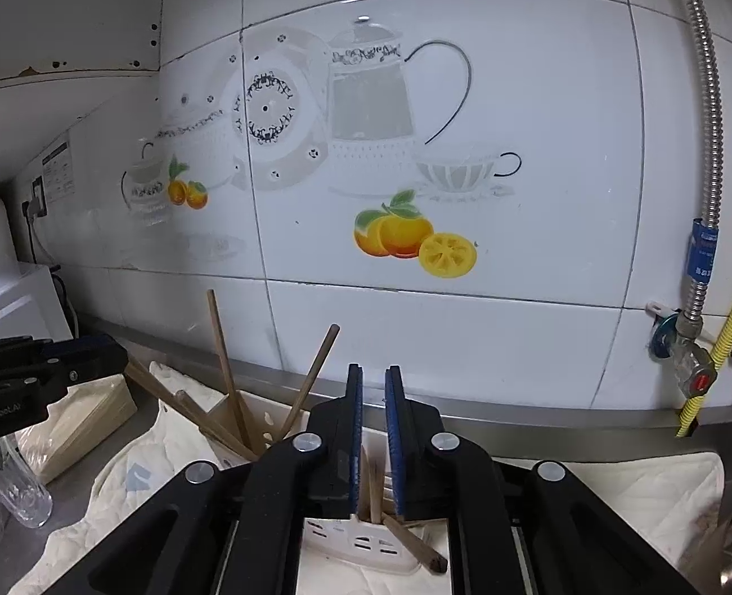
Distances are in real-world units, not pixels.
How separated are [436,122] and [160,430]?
19.57 inches

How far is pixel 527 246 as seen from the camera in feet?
0.789

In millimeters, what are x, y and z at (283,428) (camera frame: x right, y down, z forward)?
(-70, 111, 274)

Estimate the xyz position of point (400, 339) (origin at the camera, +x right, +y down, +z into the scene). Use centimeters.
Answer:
(3.2, 3.8, 31.2)

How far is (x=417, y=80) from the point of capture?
21.5 cm

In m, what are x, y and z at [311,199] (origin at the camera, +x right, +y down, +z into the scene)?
(-0.046, -0.083, 0.283)

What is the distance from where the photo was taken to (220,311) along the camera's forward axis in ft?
1.242

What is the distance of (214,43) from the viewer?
244mm

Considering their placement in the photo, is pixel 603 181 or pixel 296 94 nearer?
pixel 603 181

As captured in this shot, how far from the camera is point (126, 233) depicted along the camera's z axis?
0.391 meters

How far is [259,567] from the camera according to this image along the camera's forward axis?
43 millimetres

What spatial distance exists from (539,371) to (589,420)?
3.00 inches

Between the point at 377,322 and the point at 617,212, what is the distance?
225 millimetres

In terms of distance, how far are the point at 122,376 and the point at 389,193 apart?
0.499m

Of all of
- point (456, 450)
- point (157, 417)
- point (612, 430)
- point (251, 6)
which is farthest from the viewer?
point (157, 417)

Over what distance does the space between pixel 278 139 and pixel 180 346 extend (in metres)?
0.314

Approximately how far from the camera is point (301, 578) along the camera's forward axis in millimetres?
243

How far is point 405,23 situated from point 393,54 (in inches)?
1.11

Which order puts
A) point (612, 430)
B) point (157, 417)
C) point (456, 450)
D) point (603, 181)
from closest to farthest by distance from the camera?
point (456, 450)
point (603, 181)
point (612, 430)
point (157, 417)

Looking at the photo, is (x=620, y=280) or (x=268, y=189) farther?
(x=268, y=189)

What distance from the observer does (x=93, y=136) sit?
34.5cm

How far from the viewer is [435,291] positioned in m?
0.282

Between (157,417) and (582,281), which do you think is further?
(157,417)
